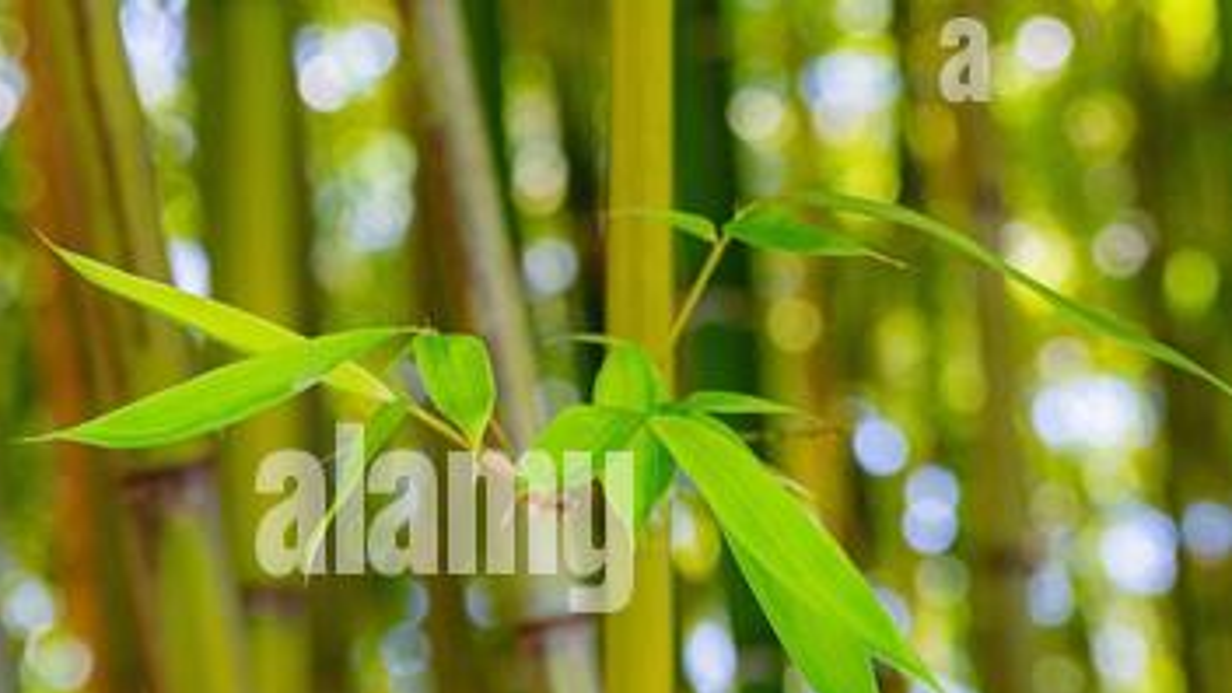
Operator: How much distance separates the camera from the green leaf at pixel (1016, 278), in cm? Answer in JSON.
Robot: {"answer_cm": 97.1}
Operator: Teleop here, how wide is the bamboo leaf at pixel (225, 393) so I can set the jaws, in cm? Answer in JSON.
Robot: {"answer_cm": 1.4}
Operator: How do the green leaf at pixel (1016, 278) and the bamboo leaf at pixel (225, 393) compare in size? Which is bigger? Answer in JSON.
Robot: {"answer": "green leaf"}
